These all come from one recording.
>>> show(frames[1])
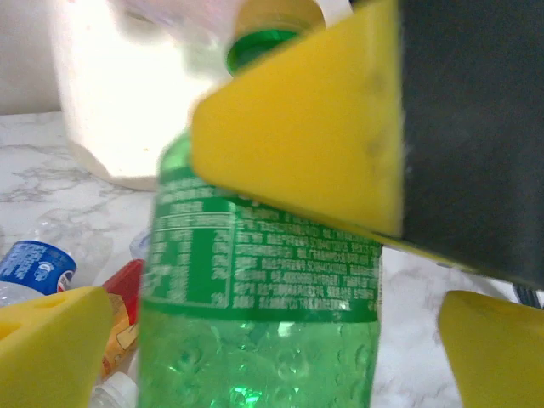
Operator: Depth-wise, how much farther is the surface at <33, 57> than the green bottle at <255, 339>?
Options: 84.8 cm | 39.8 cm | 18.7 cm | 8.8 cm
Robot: 39.8 cm
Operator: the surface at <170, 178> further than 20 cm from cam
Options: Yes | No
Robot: No
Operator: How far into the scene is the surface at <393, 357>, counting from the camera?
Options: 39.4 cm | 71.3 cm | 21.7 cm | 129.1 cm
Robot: 39.4 cm
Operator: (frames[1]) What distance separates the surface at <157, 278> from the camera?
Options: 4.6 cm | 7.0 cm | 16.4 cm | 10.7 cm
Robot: 7.0 cm
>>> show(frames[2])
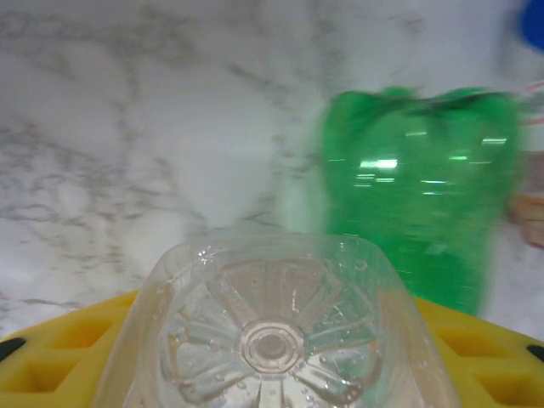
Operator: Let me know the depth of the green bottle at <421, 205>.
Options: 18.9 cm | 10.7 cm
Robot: 10.7 cm
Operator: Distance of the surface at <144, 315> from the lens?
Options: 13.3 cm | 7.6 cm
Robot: 7.6 cm
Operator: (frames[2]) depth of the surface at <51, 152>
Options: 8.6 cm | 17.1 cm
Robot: 8.6 cm
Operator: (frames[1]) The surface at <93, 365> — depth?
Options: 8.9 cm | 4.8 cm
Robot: 8.9 cm
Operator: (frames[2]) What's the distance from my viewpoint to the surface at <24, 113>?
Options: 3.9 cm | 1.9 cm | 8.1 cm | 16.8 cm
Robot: 8.1 cm
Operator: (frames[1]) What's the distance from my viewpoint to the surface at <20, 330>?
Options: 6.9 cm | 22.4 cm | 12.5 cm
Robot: 6.9 cm
